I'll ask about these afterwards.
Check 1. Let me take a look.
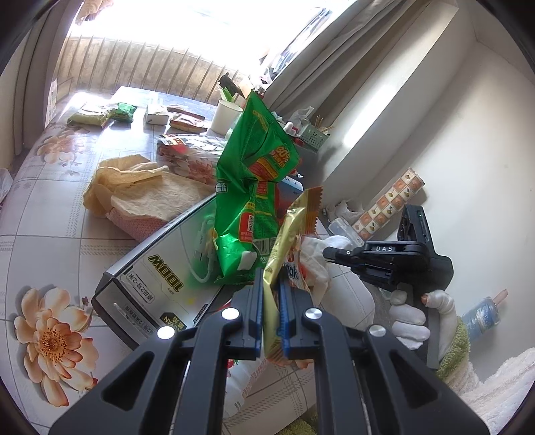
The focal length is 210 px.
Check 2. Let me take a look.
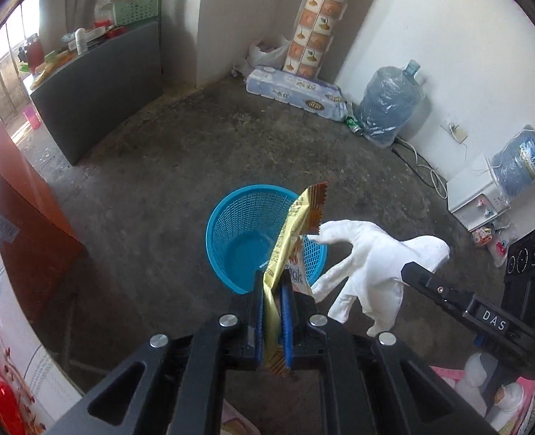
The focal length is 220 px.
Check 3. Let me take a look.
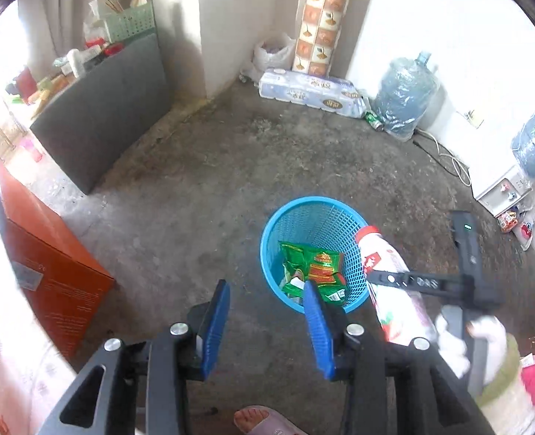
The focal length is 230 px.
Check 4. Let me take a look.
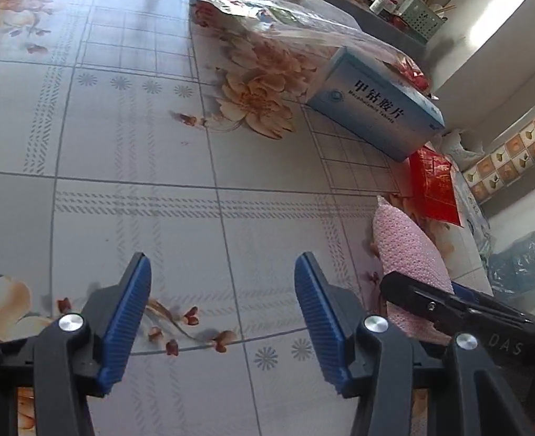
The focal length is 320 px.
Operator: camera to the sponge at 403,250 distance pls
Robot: The sponge at 403,250 sits about 197 mm away.
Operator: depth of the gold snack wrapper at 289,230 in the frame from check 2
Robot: Its depth is about 109 mm.
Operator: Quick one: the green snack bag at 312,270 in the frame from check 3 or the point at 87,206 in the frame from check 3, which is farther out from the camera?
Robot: The point at 87,206 in the frame from check 3 is further.
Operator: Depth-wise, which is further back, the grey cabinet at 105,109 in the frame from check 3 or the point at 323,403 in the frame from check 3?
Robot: The grey cabinet at 105,109 in the frame from check 3 is further.
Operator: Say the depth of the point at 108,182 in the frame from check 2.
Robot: Depth: 634 mm.
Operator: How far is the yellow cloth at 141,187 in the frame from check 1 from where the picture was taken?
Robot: 205 mm from the camera.
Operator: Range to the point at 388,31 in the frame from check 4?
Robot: Roughly 959 mm from the viewpoint.
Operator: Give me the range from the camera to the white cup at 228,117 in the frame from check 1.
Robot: It's about 482 mm away.
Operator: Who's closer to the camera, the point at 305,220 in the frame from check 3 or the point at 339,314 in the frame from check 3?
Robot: The point at 339,314 in the frame from check 3 is in front.
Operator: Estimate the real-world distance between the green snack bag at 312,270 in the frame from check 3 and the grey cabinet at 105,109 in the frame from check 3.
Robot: That's roughly 835 mm.
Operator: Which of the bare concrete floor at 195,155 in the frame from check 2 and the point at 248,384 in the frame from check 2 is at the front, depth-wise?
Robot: The point at 248,384 in the frame from check 2 is in front.
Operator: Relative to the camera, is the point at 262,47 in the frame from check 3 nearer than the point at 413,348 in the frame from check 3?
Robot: No
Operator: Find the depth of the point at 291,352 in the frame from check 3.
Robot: It's about 520 mm away.
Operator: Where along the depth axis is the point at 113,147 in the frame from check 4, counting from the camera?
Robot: The camera is 179 mm from the point at 113,147 in the frame from check 4.
